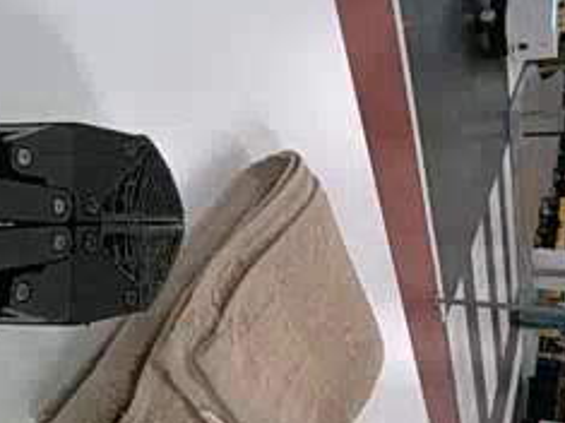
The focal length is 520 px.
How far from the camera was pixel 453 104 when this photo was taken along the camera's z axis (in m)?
3.957

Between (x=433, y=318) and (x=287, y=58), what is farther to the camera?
(x=433, y=318)

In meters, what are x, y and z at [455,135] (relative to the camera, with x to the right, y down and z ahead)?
(1.397, -0.611, 4.062)

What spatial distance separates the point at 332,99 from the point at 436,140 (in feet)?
10.907

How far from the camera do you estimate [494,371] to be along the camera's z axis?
554.2cm

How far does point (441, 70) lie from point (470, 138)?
104.5 centimetres

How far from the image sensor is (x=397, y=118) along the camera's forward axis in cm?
289.7

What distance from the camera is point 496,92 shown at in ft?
18.155

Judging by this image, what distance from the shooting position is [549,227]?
825.4cm

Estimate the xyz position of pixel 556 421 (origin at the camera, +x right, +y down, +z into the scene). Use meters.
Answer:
(4.599, 3.552, 8.093)

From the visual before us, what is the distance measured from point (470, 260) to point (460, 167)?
912 mm

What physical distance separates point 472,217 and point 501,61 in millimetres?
2347

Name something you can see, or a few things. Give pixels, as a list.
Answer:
- towel (292, 335)

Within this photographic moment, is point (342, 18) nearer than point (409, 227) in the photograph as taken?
Yes

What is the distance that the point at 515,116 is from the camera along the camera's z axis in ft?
20.524

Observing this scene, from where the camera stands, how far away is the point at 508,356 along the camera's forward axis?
6.372 meters

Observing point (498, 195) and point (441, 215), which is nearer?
point (441, 215)

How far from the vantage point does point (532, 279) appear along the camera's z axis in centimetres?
710.5
